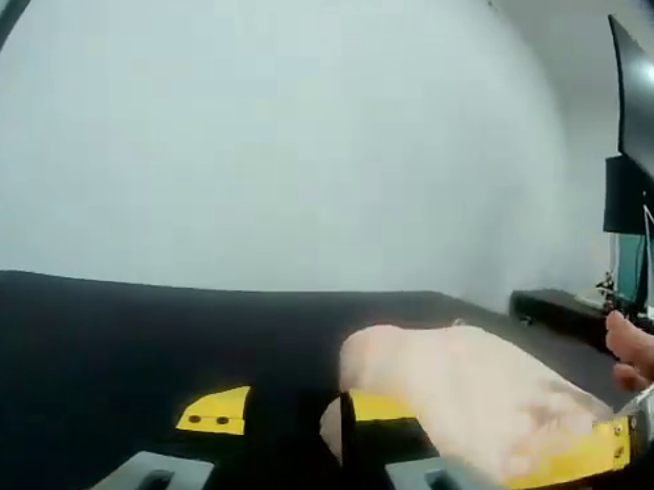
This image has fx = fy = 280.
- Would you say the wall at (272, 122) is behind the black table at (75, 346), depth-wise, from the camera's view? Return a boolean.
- True
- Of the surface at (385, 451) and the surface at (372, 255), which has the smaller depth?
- The surface at (385, 451).
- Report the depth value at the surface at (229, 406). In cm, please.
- 8.4 cm.
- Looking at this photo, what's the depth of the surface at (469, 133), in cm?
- 76.1 cm.
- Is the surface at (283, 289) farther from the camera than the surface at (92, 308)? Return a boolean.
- True
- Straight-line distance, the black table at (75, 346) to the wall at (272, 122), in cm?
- 46.5 cm.
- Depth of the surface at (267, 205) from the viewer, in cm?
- 49.5 cm.
